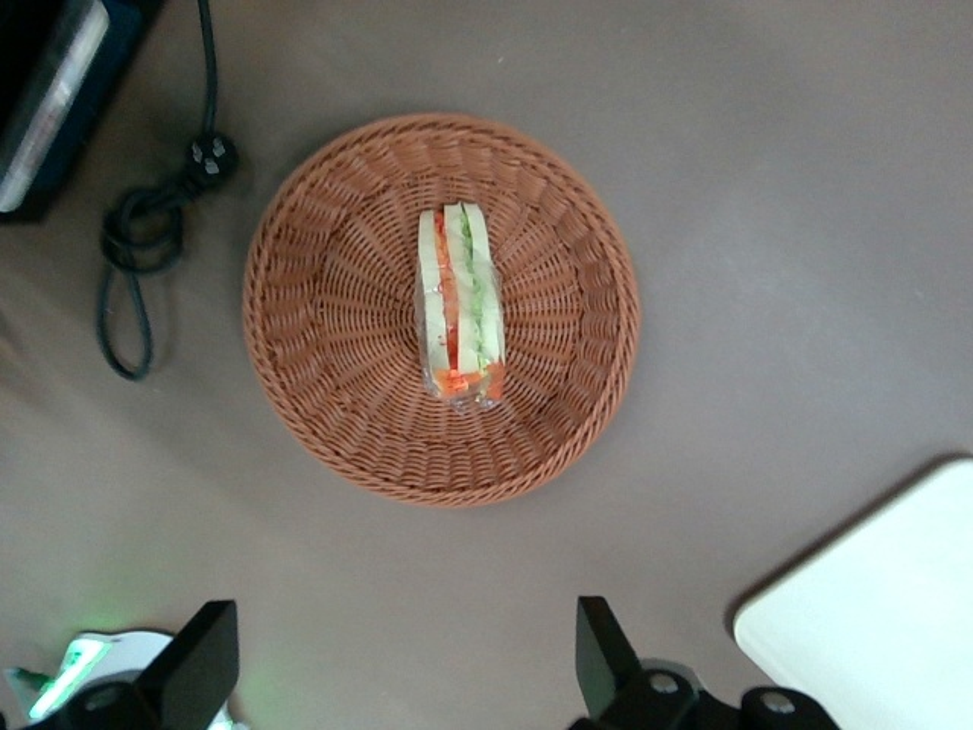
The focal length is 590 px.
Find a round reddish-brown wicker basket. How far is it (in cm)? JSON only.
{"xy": [329, 304], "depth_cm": 47.6}
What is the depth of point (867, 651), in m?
0.55
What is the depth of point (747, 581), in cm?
53.8
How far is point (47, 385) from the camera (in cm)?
53.1
